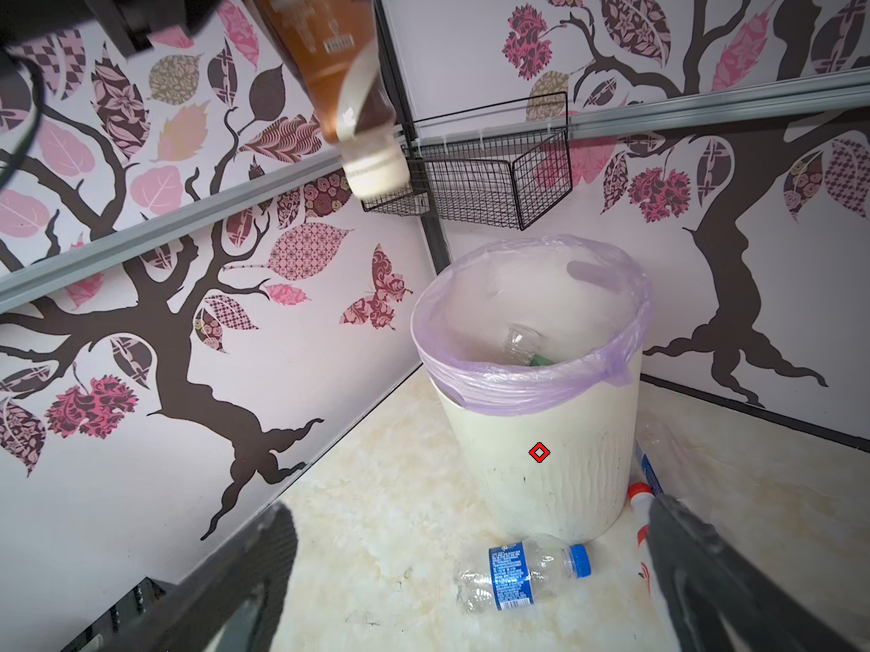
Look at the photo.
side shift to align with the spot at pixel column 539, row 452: Right 7cm.
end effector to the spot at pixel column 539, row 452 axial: 20cm.
